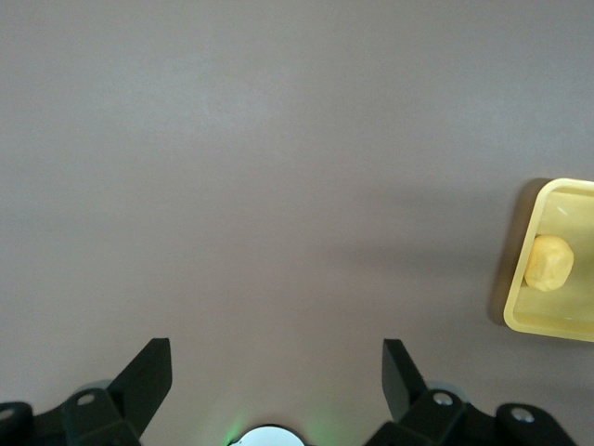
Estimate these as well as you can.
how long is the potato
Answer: 0.092 metres.
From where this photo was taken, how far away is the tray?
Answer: 0.620 metres.
